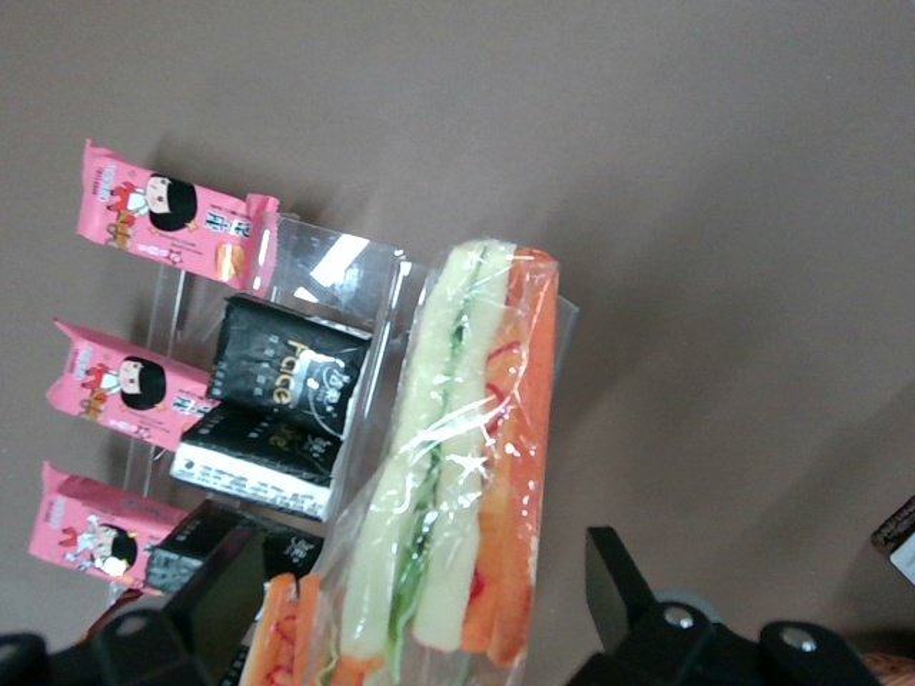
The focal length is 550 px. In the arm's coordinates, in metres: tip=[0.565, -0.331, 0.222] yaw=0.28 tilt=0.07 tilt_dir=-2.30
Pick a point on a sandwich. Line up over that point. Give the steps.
Sandwich: at (465, 445)
Where the gripper would land: (429, 532)
Gap right in the image ≈ 0.009 m
Gap up in the image ≈ 0.020 m
Image right, in the arm's axes = (cos(yaw), sin(yaw)) = (cos(0.28), sin(0.28)) = (0.961, 0.276)
Image up, in the arm's axes = (-sin(yaw), cos(yaw)) = (-0.276, 0.961)
Move = gap right × image right + gap up × image up = 0.009 × (0.961, 0.276) + 0.020 × (-0.276, 0.961) = (0.003, 0.022) m
New position = tip + move = (0.565, -0.331) + (0.003, 0.022) = (0.568, -0.309) m
Length of the move = √(0.003² + 0.022²) = 0.022 m
Lined up before moving (within 0.02 m)? 0.022 ≥ 0.02, so no
